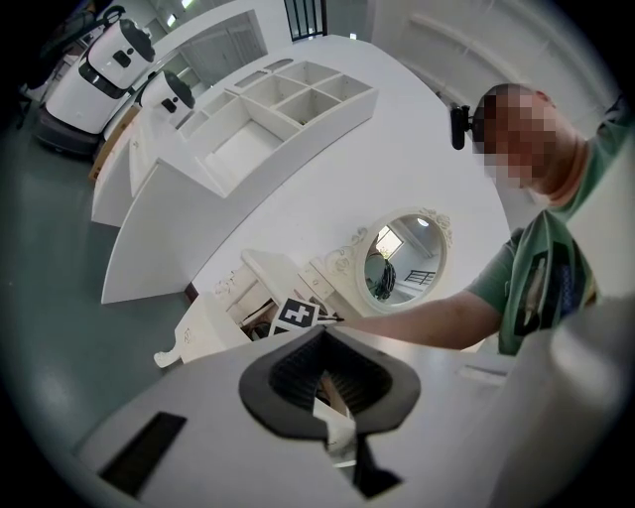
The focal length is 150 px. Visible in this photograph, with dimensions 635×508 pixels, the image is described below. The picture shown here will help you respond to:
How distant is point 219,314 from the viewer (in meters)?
0.206

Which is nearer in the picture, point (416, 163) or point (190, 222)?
point (190, 222)

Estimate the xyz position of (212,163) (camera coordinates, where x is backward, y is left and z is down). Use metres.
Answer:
(-0.949, 0.859, -0.731)

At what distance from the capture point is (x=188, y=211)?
0.521 meters

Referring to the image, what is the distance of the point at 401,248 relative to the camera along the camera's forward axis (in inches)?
32.33

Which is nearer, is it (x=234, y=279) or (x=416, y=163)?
(x=234, y=279)

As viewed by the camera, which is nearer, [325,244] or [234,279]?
[234,279]

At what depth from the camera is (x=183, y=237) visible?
592mm

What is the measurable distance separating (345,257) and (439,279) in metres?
0.599

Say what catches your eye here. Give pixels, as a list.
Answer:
- oval mirror (402, 260)

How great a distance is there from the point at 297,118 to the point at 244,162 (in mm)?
487

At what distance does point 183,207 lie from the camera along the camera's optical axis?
1.592ft

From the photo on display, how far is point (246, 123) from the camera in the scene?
95.7 centimetres

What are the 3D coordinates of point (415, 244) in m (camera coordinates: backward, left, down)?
(-0.819, -0.581, -0.055)

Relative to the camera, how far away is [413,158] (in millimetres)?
844

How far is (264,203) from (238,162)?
1.438 ft

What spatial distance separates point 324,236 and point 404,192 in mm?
576

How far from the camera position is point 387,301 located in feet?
2.638
